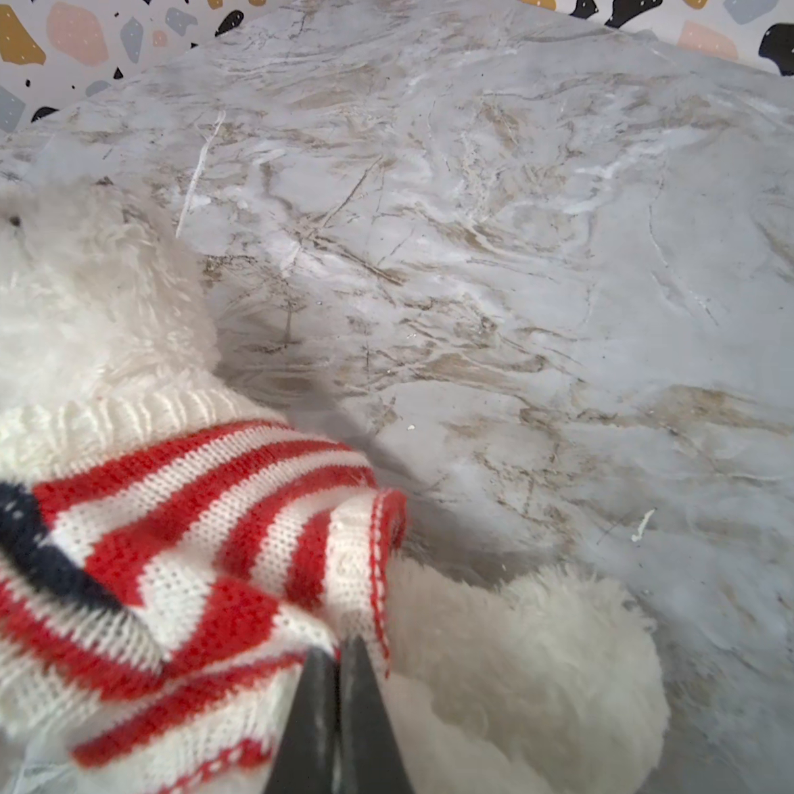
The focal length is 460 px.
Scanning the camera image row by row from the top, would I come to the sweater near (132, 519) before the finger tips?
yes
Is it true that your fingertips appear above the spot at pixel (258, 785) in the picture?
yes
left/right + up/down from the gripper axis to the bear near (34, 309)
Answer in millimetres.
left by 89 millimeters, then up by 49 millimeters
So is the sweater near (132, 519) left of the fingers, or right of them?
left
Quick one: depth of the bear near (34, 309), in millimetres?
roughly 137 millimeters
